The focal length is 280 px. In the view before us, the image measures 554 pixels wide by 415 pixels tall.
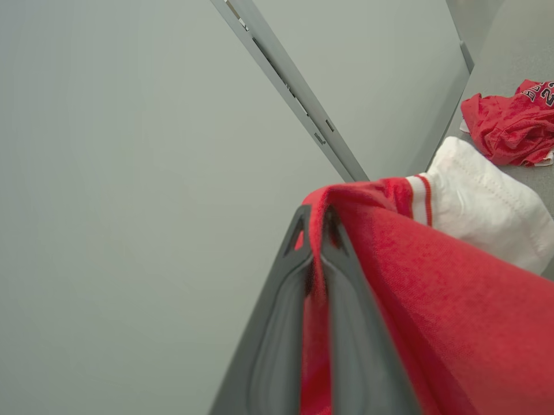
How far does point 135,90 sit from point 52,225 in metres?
0.23

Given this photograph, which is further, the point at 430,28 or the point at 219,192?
the point at 430,28

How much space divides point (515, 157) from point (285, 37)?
523mm

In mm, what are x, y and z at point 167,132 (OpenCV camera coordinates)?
(-180, -125, 486)

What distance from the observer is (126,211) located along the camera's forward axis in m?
0.45

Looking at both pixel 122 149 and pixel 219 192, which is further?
pixel 219 192

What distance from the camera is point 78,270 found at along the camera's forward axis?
411mm

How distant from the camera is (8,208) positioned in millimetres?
369

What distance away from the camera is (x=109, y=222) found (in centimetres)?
43.5

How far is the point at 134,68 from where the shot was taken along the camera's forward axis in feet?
1.50

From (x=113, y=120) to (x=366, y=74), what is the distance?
0.67 meters

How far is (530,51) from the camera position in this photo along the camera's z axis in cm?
55.8

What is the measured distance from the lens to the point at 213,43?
21.15 inches

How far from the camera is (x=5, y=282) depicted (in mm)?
366

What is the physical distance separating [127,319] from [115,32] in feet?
1.42

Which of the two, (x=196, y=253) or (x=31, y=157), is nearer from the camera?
(x=31, y=157)

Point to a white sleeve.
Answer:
[486,202]

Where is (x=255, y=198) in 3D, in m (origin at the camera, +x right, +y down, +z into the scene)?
(-0.040, -0.018, 0.582)
